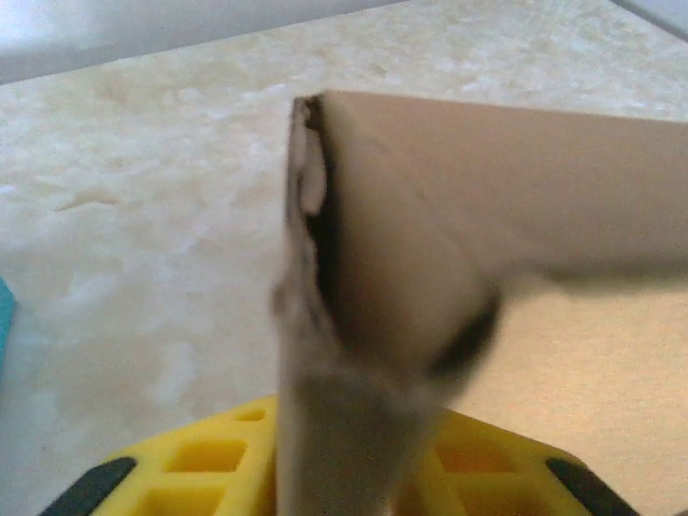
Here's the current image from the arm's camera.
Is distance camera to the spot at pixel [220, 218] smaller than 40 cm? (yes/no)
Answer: yes
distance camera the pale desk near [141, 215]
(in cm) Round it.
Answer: 21
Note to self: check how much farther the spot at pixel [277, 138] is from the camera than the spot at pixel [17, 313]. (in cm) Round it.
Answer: 9
